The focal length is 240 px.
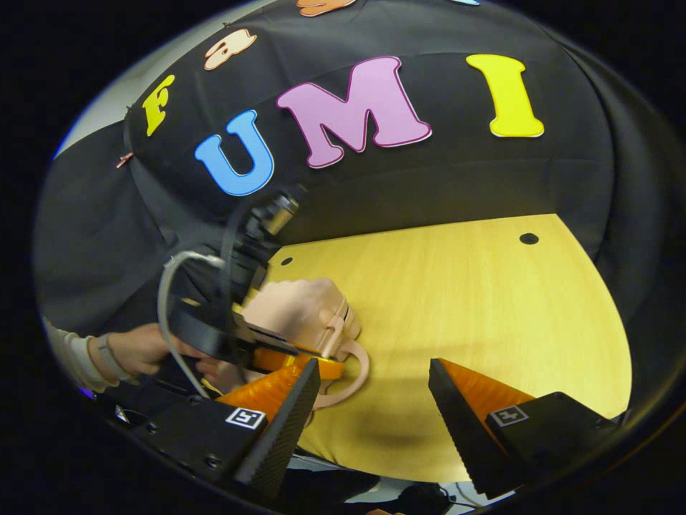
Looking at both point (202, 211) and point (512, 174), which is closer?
point (512, 174)

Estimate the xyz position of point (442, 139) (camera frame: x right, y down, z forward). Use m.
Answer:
(0.245, -0.349, 0.473)

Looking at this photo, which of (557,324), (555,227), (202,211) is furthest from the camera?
(202,211)

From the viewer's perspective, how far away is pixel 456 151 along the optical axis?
48.3 centimetres

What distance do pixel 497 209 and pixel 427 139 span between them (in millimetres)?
321

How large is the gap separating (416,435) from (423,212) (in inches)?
25.48

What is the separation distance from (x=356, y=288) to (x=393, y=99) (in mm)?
570

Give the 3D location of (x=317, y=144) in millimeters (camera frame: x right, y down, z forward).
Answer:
(-80, -364, 579)

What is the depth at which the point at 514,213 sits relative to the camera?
0.546 metres

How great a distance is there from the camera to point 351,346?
0.402 m

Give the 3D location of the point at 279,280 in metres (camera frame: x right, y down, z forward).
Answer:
(-0.232, 0.091, 0.810)

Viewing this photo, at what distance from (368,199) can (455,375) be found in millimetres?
640

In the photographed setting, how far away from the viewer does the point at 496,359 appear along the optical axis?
0.900 ft

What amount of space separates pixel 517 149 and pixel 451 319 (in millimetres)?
530

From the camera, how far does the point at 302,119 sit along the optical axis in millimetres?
530

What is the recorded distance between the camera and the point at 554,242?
15.40 inches

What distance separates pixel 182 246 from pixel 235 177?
45.3 cm

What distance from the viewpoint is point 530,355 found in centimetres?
24.2

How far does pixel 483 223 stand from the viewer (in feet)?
1.928

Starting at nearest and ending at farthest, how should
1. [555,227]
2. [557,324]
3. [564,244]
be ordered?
[557,324]
[564,244]
[555,227]

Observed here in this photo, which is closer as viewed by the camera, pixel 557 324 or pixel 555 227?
pixel 557 324

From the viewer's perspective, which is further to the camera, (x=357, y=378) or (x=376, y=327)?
(x=376, y=327)

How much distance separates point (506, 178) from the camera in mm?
479
